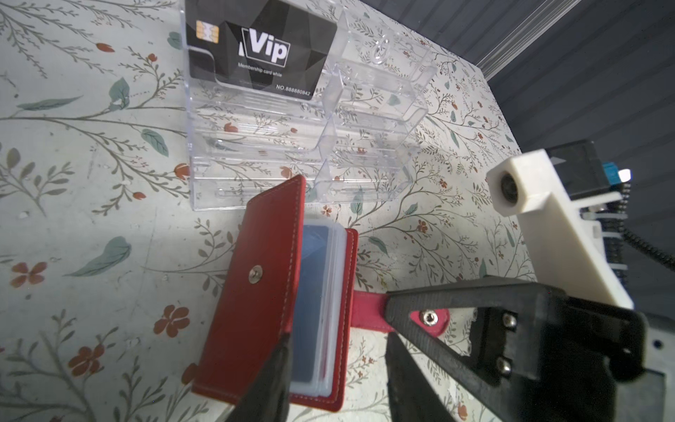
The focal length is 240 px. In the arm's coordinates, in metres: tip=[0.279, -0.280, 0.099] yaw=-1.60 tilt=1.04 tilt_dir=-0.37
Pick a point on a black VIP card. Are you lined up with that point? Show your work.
Black VIP card: pixel (261, 48)
Spot straight below the gripper: (315, 344)
Error right in the picture ≈ -0.051 m
Error up in the picture ≈ 0.154 m
Picture right, in the arm's axes = (cos(yaw), sin(yaw)) = (cos(-1.60), sin(-1.60)) = (-0.029, -1.000)
Picture up, in the arm's axes = (-sin(yaw), cos(yaw)) = (1.000, -0.029)
Move = error right × picture right + error up × picture up = -0.051 × (-0.029, -1.000) + 0.154 × (1.000, -0.029) = (0.155, 0.047) m
Target = tip + move = (0.279, -0.280) + (0.155, 0.047) = (0.434, -0.233) m
Length of the move = √(0.155² + 0.047²) = 0.162 m
Lined up (within 0.02 m)? 0.162 ≥ 0.02, so no
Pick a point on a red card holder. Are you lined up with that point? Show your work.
Red card holder: pixel (256, 274)
Spot straight below the gripper: (315, 344)
Error right in the picture ≈ -0.028 m
Error up in the picture ≈ 0.030 m
Picture right, in the arm's axes = (cos(yaw), sin(yaw)) = (cos(-1.60), sin(-1.60)) = (-0.029, -1.000)
Picture up, in the arm's axes = (-sin(yaw), cos(yaw)) = (1.000, -0.029)
Move = error right × picture right + error up × picture up = -0.028 × (-0.029, -1.000) + 0.030 × (1.000, -0.029) = (0.031, 0.027) m
Target = tip + move = (0.279, -0.280) + (0.031, 0.027) = (0.310, -0.253) m
Length of the move = √(0.031² + 0.027²) = 0.041 m
Lined up (within 0.02 m)? 0.041 ≥ 0.02, so no
